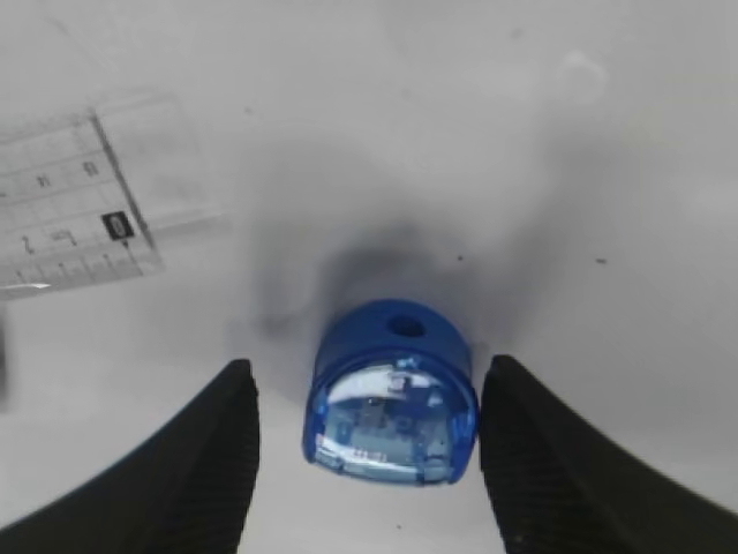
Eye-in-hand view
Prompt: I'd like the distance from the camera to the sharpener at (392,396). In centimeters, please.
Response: 11.5 cm.

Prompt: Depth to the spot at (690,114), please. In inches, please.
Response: 4.2 in.

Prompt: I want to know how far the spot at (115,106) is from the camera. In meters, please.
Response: 0.111 m.

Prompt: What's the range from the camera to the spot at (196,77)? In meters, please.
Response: 0.107 m.

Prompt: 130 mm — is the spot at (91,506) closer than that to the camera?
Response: Yes.

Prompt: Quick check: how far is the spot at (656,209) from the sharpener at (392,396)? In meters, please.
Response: 0.065 m.

